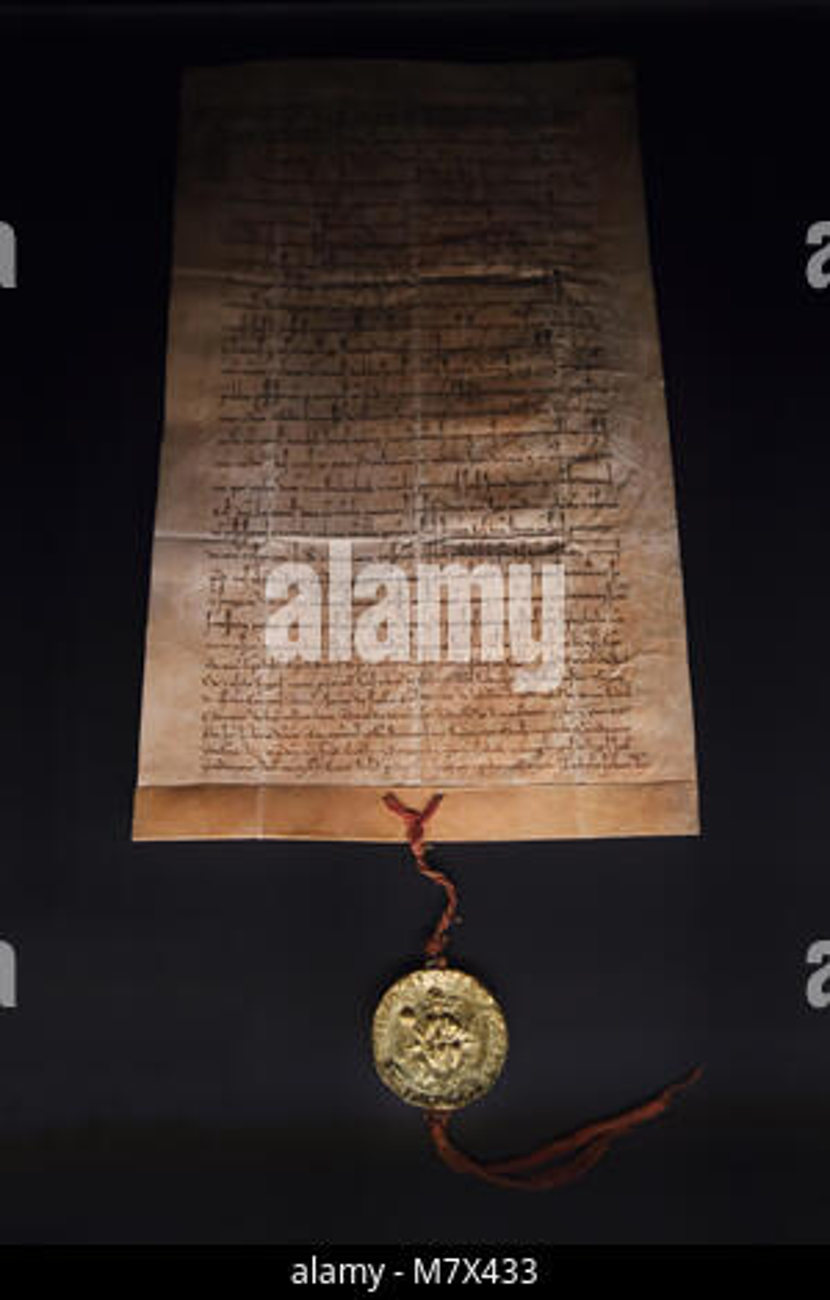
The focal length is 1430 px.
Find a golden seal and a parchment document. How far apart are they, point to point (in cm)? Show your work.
Golden seal: pixel (438, 1038), depth ≈ 67.4 cm
Parchment document: pixel (416, 466), depth ≈ 71.4 cm
Gap in the image plane ≈ 27.5 cm
Depth gap = 71.4 - 67.4 = 4.0 cm
Distance = √(gap in the image plane² + depth gap²) = √(27.5² + 4.0²) = 27.8 cm
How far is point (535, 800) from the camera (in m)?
0.691
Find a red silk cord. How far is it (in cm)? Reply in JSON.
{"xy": [554, 1152], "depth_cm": 67.0}
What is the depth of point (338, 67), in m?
0.749
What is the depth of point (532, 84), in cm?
74.6
